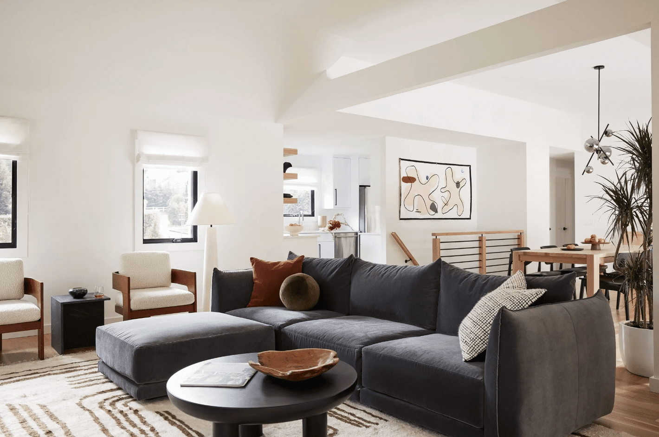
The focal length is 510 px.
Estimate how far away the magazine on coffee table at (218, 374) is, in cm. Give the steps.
Edges: (180, 385), (256, 371)
True span ≈ 34.2 cm
Span in pixels = √((256 - 180)² + (385 - 371)²) = 77 px
Depth = focal length × true span / span in pixels = 510 × 34.2 / 77 = 226.5 cm
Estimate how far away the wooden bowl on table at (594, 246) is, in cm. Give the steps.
Edges: (581, 243), (610, 243)
True span ≈ 31.1 cm
Span in pixels = 610 - 581 = 29 px
Depth = focal length × true span / span in pixels = 510 × 31.1 / 29 = 546.9 cm
